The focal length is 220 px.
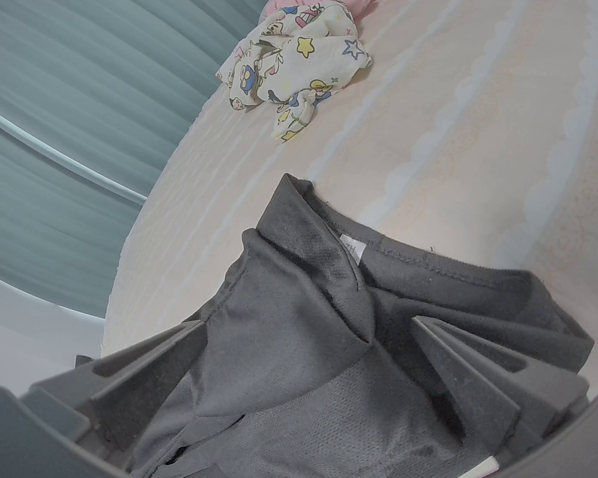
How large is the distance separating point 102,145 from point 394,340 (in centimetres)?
179.8

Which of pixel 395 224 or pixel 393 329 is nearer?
pixel 393 329

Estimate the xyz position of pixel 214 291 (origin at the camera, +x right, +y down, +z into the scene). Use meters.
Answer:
(-0.093, 0.059, 0.239)

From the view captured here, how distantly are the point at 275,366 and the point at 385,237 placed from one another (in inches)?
4.00

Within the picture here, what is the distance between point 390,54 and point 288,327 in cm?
26.4

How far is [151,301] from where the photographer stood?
39.8cm

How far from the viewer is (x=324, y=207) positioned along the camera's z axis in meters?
0.165

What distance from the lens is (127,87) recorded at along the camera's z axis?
0.970 meters

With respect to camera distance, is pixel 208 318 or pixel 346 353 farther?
pixel 208 318

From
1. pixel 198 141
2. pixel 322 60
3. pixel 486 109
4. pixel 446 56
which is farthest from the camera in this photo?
pixel 198 141

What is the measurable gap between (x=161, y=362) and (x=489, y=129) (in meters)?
0.193

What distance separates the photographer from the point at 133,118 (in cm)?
110.2

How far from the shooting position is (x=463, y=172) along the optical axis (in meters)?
0.104

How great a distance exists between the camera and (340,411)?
97mm

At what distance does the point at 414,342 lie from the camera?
0.090 metres

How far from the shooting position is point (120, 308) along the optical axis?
0.664 m

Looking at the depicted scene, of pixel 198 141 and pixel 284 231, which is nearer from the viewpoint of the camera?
pixel 284 231

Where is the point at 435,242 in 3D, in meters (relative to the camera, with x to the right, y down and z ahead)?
(0.071, 0.003, 0.106)

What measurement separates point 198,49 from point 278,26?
129.9cm

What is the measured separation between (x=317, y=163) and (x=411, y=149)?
85 millimetres

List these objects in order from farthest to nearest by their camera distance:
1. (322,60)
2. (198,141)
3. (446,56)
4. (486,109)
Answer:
(198,141) → (322,60) → (446,56) → (486,109)

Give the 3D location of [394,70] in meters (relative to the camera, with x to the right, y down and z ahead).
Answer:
(0.089, -0.154, 0.162)

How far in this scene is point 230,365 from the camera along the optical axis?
159 millimetres
